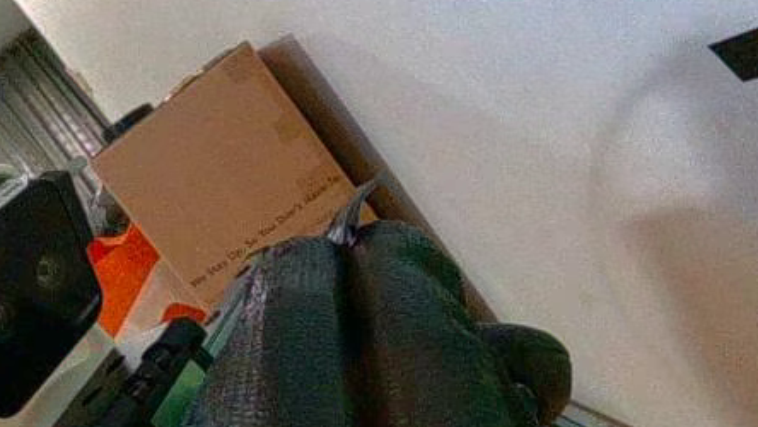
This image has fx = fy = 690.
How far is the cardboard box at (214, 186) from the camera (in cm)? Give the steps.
Actual size ≈ 18.2 cm
Edges: (148, 236), (303, 119)
Apparent size = √((303 − 148)² + (236 − 119)²) = 194 px
Distance = focal length × actual size / apparent size = 690 × 18.2 / 194 = 64.7 cm
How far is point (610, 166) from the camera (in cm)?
34.2
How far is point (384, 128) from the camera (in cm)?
59.8
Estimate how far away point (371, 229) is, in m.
0.099
